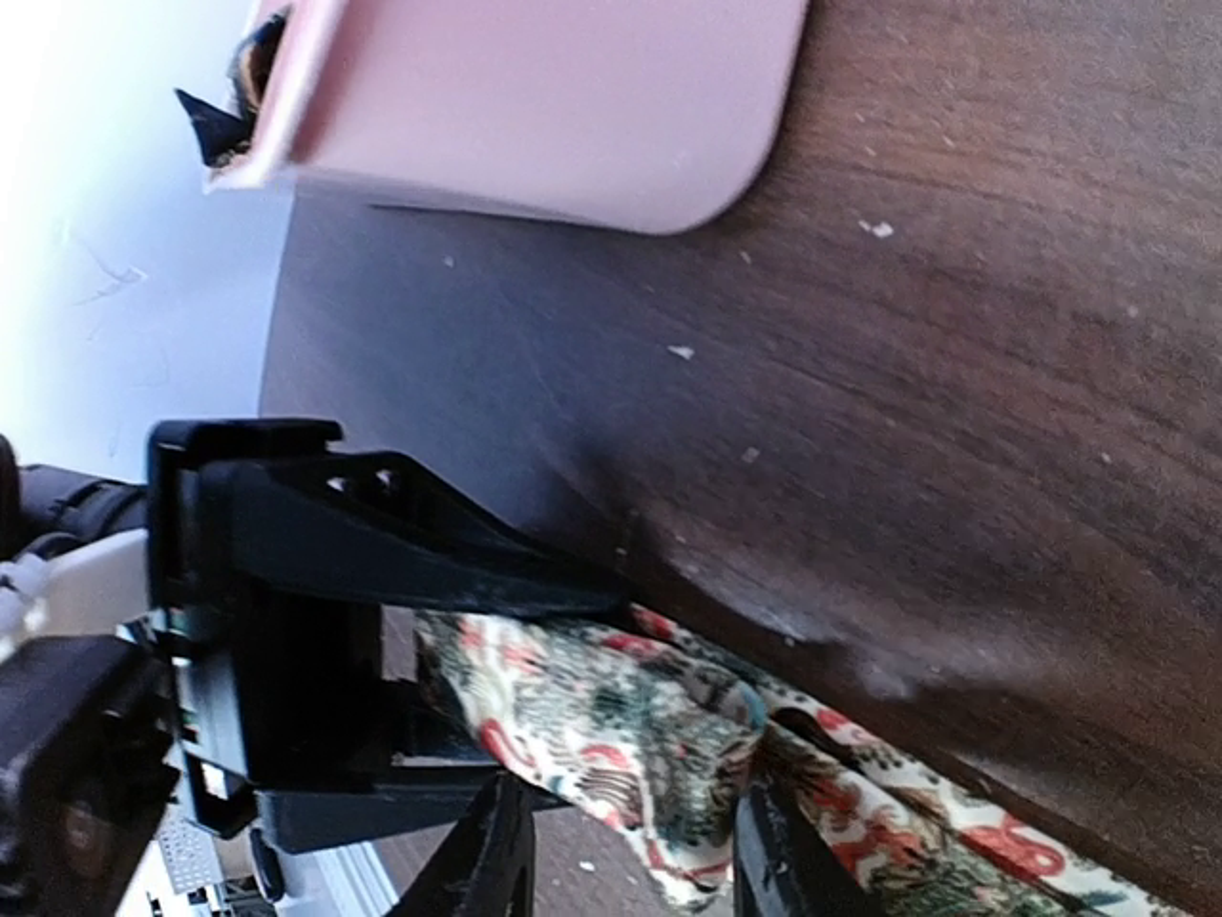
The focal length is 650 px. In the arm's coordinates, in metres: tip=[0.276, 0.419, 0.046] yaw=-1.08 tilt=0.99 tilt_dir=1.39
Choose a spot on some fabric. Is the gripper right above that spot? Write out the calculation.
Fabric: pixel (646, 730)
Spot straight below the gripper: (660, 792)
Offset right in the image ~ -0.005 m
Offset up in the image ~ 0.010 m
Image right, in the arm's axes = (cos(yaw), sin(yaw)) = (cos(-1.08), sin(-1.08)) = (0.471, -0.882)
Image up, in the arm's axes = (-sin(yaw), cos(yaw)) = (0.882, 0.471)
Move = offset right * image right + offset up * image up = -0.005 * (0.471, -0.882) + 0.010 * (0.882, 0.471) = (0.006, 0.009) m
Goal = tip + move = (0.276, 0.419) + (0.006, 0.009) = (0.282, 0.428) m
Distance to move = sqrt(0.006**2 + 0.009**2) = 0.011 m
Lined up (within 0.02 m)? 0.011 < 0.02, so yes
